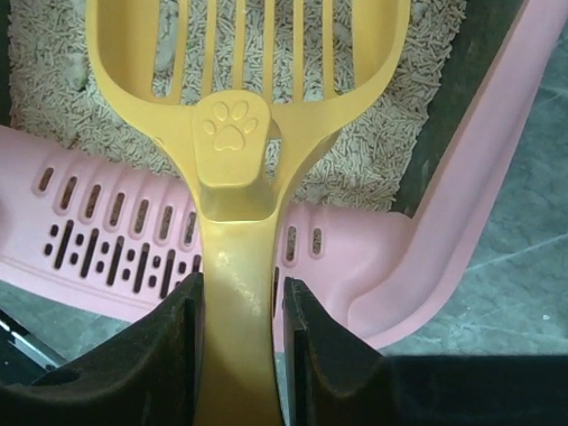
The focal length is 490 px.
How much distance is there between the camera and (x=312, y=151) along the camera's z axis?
13.6cm

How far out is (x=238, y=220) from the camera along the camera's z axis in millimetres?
129

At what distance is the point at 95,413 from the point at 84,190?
19.5 cm

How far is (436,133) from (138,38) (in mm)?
153

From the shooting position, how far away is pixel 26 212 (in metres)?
0.224

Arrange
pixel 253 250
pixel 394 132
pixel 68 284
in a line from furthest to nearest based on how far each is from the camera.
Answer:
pixel 394 132 → pixel 68 284 → pixel 253 250

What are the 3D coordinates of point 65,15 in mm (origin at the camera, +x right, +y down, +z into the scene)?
(-115, -104, 252)

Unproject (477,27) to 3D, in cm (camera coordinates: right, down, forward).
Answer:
(8.9, -8.5, 22.8)

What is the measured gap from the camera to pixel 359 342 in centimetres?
8.9

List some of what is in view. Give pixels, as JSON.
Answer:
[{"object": "yellow scoop", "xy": [243, 59]}]

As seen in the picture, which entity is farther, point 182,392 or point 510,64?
point 510,64

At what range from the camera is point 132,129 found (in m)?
0.270

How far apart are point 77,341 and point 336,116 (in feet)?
0.913

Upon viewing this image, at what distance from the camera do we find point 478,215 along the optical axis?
0.225 meters

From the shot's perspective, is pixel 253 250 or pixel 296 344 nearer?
pixel 296 344

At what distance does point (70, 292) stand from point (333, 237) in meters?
0.134

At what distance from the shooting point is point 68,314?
0.327 m

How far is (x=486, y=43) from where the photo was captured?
21.6cm
